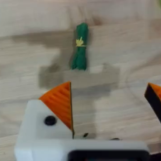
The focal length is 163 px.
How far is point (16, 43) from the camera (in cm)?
35.4
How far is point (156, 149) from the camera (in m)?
0.450
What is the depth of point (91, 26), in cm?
36.7
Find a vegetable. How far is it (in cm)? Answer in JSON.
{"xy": [80, 47], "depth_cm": 35.2}
